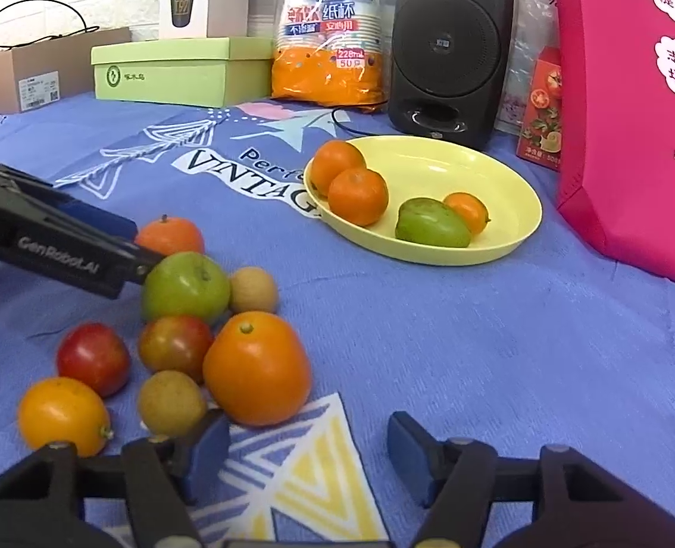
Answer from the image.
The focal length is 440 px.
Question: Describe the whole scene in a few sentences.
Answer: A table covered with a blue patterned cloth holds a cluster of round fruits in orange, red, green and brown, next to a yellow plate with more fruit on it. Dark robot gripper parts reach in from the left and the bottom edge. Behind them are boxes, a plastic-wrapped package, a black speaker and a bright pink bag.

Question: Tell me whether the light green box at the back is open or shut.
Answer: Shut

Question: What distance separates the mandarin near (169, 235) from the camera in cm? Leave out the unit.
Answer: 22.3

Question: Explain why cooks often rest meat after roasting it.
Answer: Resting helps the meat hold on to its juices when it is cut.

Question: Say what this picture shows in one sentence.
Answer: It shows robot grippers at a cloth-covered table with assorted fruits, some in a loose group and some on a plate.

